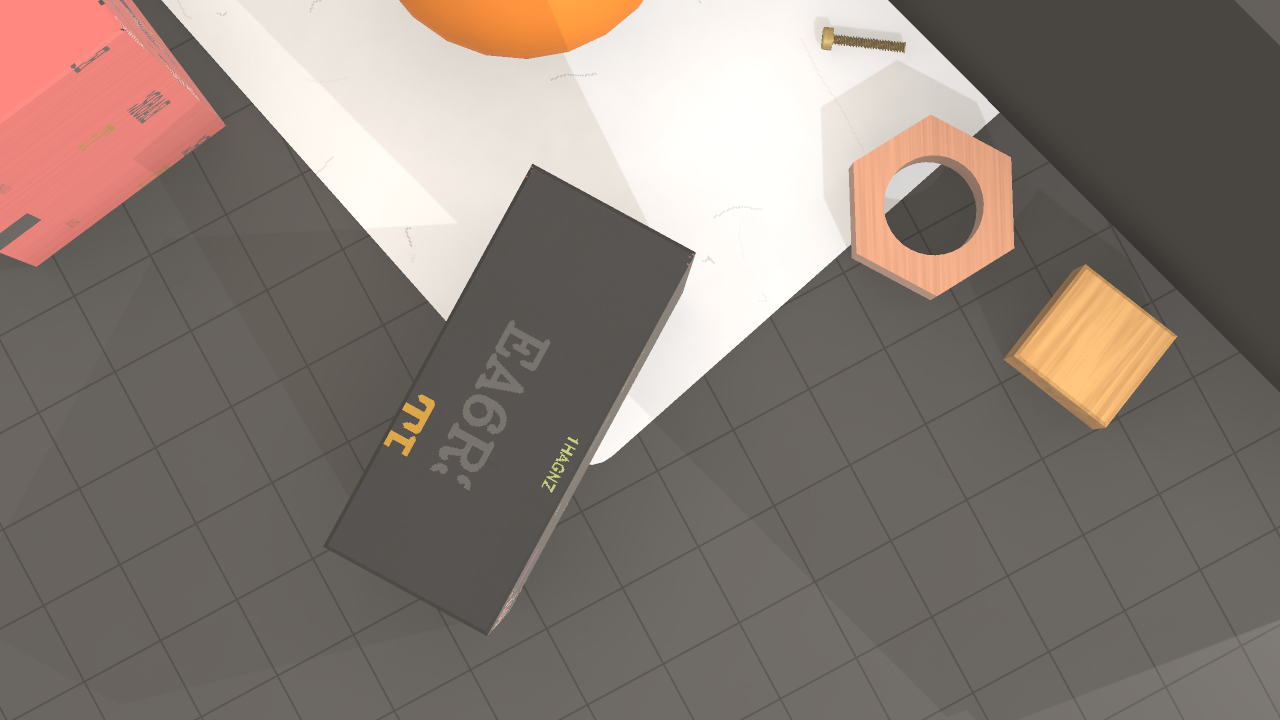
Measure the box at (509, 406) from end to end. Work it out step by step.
True span: about 9.0 cm
Edge pixels: (408, 592), (617, 210)
Apparent span = sqrt((617 - 408)^2 + (592 - 210)^2) = 435 px
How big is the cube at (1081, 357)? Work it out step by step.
True span: about 3.0 cm
Edge pixels: (1052, 396), (1128, 298)
Apparent span = sqrt((1128 - 1052)^2 + (396 - 298)^2) = 124 px
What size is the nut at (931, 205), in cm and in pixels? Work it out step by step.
True span: about 4.5 cm
Edge pixels: (852, 256), (1010, 157)
Apparent span = sqrt((1010 - 852)^2 + (256 - 157)^2) = 186 px
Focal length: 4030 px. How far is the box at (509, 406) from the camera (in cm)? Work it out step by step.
Distance from the camera = focal length * true span / apparent span = 4030 * 9.0 / 435 = 83.4 cm
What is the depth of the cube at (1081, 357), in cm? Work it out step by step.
Distance from the camera = focal length * true span / apparent span = 4030 * 3.0 / 124 = 97.5 cm
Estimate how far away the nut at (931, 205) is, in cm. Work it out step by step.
Distance from the camera = focal length * true span / apparent span = 4030 * 4.5 / 186 = 97.5 cm
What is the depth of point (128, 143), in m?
0.924
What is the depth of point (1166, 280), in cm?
100.2
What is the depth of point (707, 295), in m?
1.000
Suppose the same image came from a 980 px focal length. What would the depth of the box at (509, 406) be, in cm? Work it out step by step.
Distance from the camera = focal length * true span / apparent span = 980 * 9.0 / 435 = 20.3 cm
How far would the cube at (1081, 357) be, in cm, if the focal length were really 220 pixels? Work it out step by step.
Distance from the camera = focal length * true span / apparent span = 220 * 3.0 / 124 = 5.3 cm
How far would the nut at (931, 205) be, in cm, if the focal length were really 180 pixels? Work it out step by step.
Distance from the camera = focal length * true span / apparent span = 180 * 4.5 / 186 = 4.4 cm
